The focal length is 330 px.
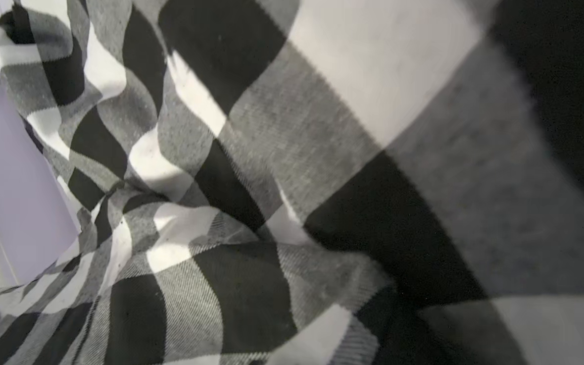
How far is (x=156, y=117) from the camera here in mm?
186

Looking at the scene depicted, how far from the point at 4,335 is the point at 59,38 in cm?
21.5

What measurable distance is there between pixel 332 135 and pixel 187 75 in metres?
0.068

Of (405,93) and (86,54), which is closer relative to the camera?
(405,93)

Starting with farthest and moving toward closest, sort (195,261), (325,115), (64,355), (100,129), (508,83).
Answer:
(100,129), (64,355), (195,261), (325,115), (508,83)

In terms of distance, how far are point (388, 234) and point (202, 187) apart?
0.357ft

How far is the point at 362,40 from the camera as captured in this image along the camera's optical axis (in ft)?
0.260

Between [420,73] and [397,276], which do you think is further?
[397,276]

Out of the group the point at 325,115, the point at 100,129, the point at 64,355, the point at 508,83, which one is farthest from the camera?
the point at 100,129

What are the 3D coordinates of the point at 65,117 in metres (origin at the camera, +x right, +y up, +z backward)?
(-0.160, 0.043, -0.225)

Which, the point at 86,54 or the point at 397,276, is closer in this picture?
the point at 397,276

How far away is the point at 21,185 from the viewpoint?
0.630m

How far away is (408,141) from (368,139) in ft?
0.035

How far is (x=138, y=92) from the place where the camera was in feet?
0.640

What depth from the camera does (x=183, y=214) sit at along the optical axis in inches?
6.33

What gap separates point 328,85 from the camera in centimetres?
9.1

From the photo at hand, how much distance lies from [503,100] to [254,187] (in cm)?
9.6

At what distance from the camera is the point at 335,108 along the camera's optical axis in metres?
0.093

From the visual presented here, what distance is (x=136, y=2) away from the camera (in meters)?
0.121

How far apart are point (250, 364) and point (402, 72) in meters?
0.089

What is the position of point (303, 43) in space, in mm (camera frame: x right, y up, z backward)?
(3, 34, -89)

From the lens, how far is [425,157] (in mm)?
82

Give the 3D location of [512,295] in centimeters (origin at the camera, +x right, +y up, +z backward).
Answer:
(5.0, -2.4, -8.0)
